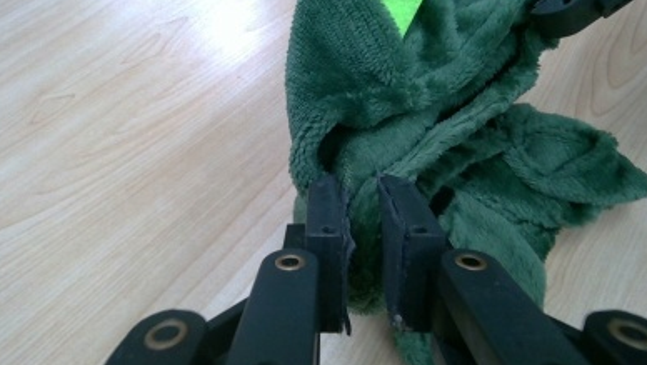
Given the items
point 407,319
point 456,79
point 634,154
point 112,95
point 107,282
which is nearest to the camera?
point 407,319

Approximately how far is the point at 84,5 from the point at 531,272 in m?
0.354

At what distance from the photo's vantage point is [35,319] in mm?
170

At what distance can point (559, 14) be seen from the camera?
135 millimetres

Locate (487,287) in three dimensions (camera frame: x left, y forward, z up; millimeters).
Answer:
(-29, 63, -18)

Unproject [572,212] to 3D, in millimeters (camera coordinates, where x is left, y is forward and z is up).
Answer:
(-112, 162, -14)

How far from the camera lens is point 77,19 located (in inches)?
10.96

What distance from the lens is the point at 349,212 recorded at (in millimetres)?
98

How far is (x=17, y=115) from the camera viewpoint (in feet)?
0.763

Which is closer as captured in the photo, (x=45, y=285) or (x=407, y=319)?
(x=407, y=319)

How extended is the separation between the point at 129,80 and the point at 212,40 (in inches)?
2.51

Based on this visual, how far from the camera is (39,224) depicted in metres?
0.195

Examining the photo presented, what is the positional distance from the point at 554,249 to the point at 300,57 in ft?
0.517

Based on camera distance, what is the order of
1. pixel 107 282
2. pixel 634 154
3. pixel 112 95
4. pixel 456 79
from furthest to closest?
pixel 112 95 → pixel 634 154 → pixel 107 282 → pixel 456 79

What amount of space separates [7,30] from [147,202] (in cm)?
20.6

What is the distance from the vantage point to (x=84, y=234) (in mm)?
191

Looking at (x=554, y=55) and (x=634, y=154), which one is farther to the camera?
(x=554, y=55)

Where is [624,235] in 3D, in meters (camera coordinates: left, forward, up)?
(-0.151, 0.181, -0.027)

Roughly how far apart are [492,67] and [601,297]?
0.413 ft

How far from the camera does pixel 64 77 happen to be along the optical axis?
0.248 meters

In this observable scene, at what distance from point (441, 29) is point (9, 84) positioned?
28.7 cm

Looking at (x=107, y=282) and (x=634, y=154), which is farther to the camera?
(x=634, y=154)

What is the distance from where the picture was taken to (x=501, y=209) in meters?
0.168
